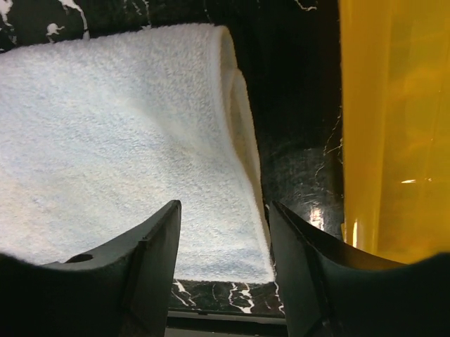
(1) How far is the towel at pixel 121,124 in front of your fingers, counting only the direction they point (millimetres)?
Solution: About 37 mm.
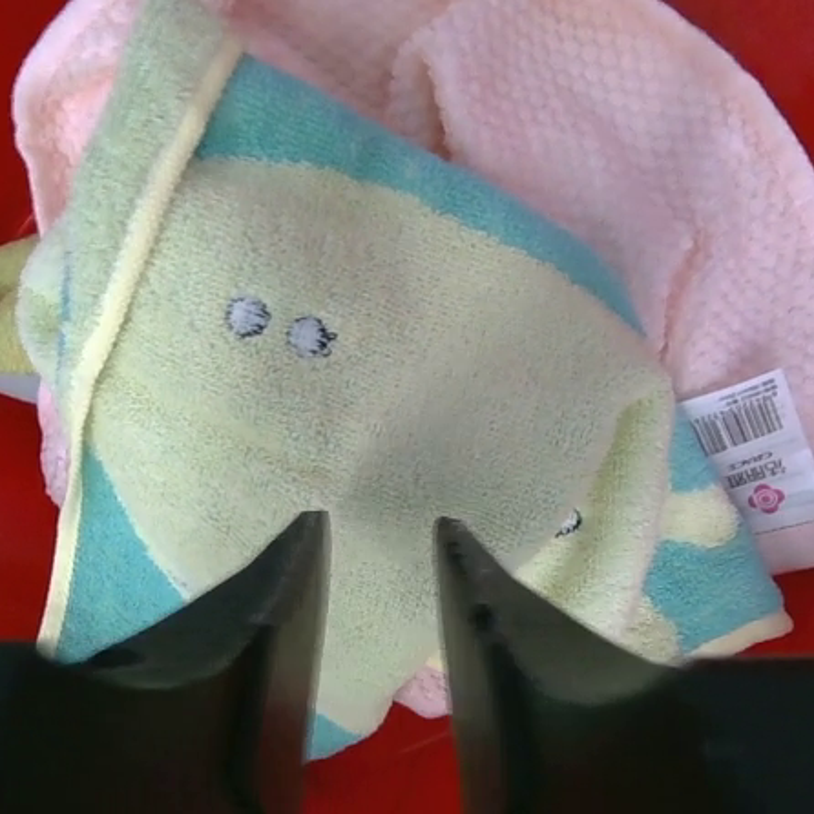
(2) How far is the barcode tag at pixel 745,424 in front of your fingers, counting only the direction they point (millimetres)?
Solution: About 46 mm.
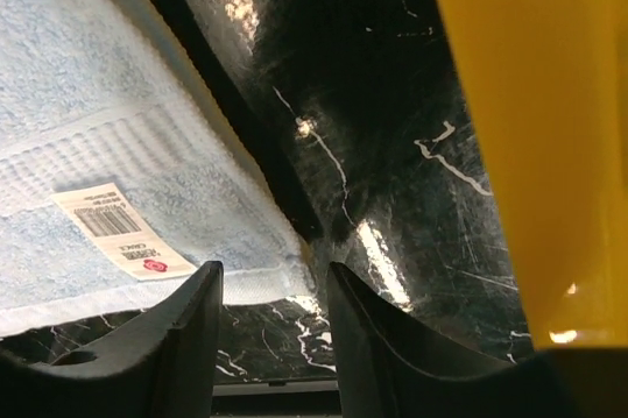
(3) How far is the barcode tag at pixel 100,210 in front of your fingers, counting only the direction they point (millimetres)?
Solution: About 15 mm.
